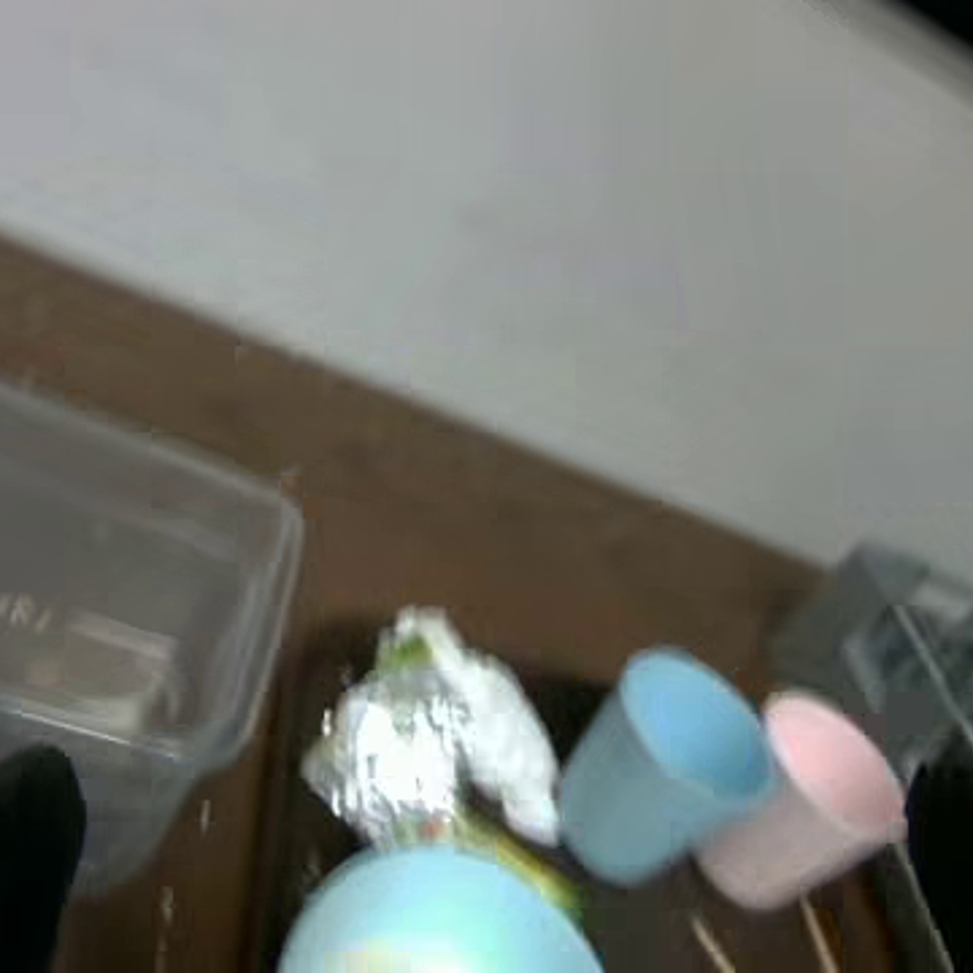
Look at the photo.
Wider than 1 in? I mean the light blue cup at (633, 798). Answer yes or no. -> Yes.
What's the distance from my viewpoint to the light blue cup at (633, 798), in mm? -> Approximately 363 mm.
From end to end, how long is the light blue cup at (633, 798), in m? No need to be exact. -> Approximately 0.10 m.
